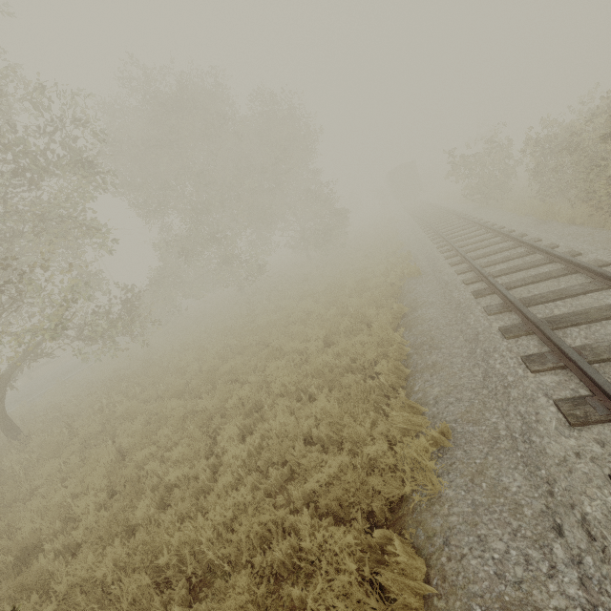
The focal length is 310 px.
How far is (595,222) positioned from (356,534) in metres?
12.0

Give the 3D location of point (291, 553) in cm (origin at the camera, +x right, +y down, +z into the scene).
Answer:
(-16, 290, 358)

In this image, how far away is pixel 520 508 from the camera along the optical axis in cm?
289

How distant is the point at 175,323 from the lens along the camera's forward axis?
23578 mm

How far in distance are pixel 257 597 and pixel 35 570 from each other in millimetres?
4036

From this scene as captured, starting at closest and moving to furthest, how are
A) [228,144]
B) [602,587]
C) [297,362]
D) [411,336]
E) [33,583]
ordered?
[602,587] < [33,583] < [411,336] < [297,362] < [228,144]

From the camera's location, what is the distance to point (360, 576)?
3.34m

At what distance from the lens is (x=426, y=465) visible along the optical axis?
343 centimetres

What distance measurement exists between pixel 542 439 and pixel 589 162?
11799 mm

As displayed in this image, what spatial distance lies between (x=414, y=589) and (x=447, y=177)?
69.7ft

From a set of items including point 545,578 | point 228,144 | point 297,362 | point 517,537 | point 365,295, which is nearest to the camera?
point 545,578

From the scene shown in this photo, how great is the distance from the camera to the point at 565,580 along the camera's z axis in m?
2.33

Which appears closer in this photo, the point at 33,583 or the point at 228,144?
the point at 33,583

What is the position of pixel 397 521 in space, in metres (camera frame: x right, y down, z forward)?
(1.11, 2.60, 3.68)

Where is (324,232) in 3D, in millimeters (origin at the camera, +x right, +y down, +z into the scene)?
(1328, -5211, 21797)

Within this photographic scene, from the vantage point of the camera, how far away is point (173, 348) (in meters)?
14.2

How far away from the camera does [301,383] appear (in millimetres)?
7203

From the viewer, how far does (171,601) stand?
11.7 ft

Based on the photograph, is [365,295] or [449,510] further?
[365,295]

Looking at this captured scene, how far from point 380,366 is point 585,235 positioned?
753 cm

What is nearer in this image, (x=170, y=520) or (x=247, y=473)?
(x=170, y=520)

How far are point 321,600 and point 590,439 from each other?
3186 millimetres

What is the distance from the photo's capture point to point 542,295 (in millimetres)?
5949
